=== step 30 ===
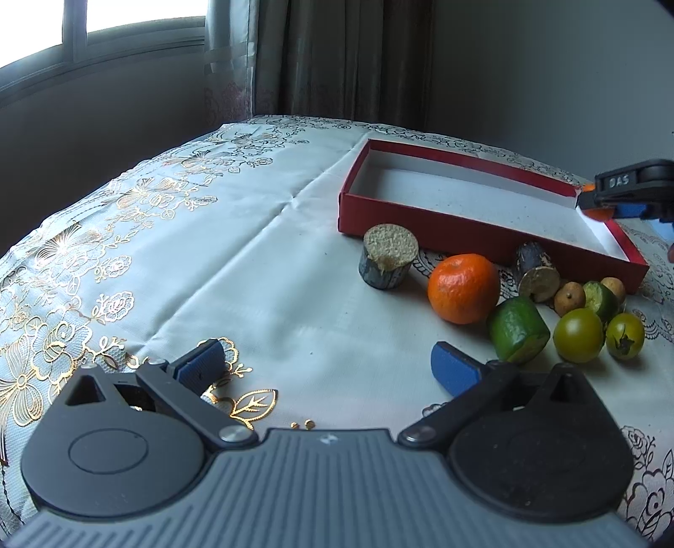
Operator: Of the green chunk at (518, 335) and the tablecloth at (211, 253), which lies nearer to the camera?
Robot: the green chunk
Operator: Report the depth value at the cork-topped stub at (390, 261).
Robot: roughly 184 mm
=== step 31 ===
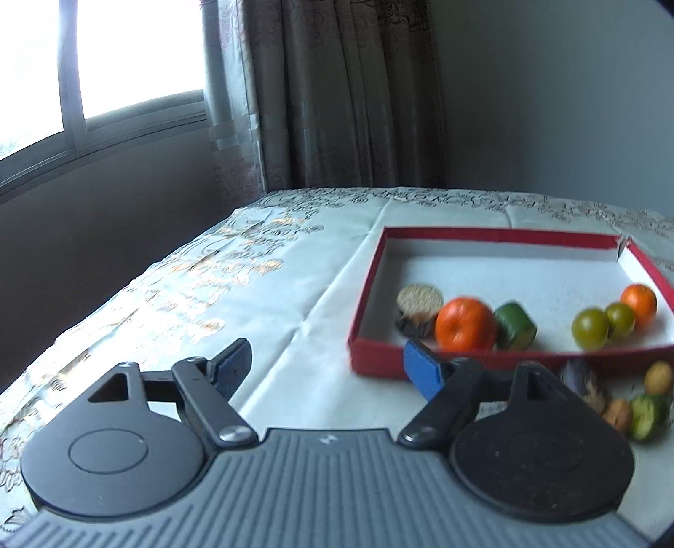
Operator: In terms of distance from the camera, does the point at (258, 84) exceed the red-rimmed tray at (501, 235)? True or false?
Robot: true
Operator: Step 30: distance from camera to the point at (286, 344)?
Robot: roughly 161 mm
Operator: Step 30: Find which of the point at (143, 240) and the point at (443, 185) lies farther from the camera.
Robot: the point at (443, 185)
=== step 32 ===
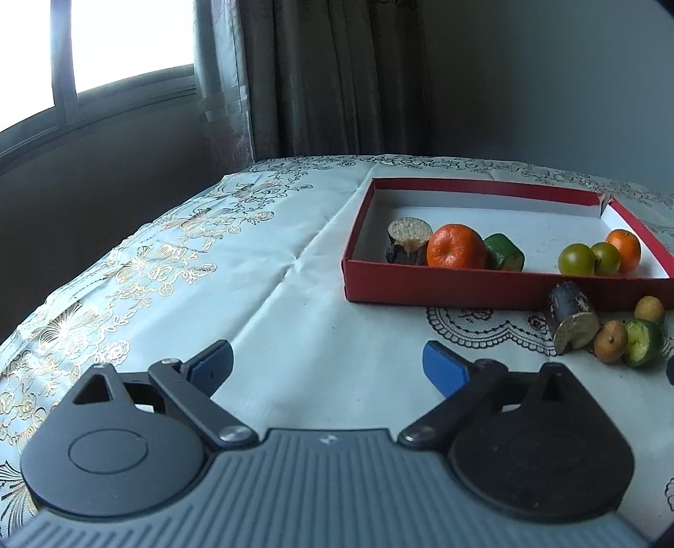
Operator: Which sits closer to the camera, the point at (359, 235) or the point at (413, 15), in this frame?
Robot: the point at (359, 235)
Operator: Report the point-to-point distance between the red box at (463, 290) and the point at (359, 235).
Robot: roughly 100 mm
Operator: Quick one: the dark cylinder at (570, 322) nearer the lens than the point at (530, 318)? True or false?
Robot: true
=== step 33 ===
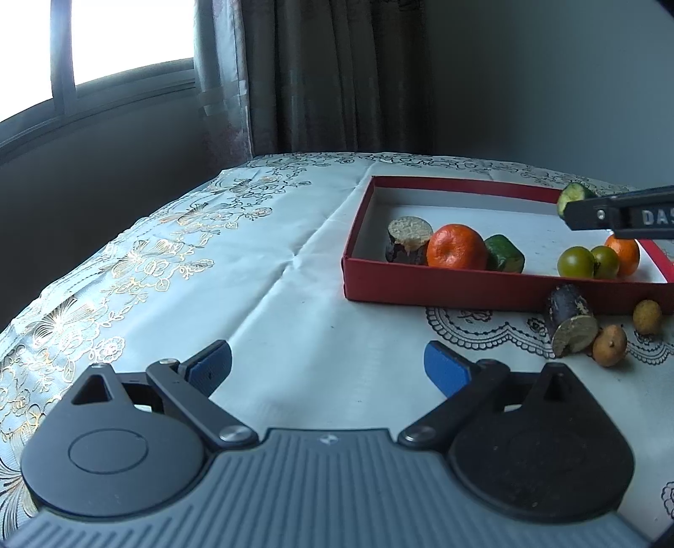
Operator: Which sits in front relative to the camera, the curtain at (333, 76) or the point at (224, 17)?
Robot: the point at (224, 17)
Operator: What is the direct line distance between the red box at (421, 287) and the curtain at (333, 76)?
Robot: roughly 779 mm
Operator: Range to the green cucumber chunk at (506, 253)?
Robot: roughly 199 mm
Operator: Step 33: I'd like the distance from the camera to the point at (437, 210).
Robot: roughly 333 mm
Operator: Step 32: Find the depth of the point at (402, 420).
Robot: roughly 138 mm
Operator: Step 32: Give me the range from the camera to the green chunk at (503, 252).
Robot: roughly 199 mm
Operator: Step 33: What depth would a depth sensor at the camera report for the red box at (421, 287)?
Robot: roughly 196 mm
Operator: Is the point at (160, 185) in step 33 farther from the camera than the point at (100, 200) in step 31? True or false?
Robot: true
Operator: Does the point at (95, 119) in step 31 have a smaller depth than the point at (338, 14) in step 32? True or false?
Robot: true
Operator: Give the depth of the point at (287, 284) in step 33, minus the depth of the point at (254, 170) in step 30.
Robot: -117 mm
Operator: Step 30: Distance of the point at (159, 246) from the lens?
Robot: roughly 229 mm
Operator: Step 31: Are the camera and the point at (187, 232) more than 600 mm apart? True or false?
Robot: true
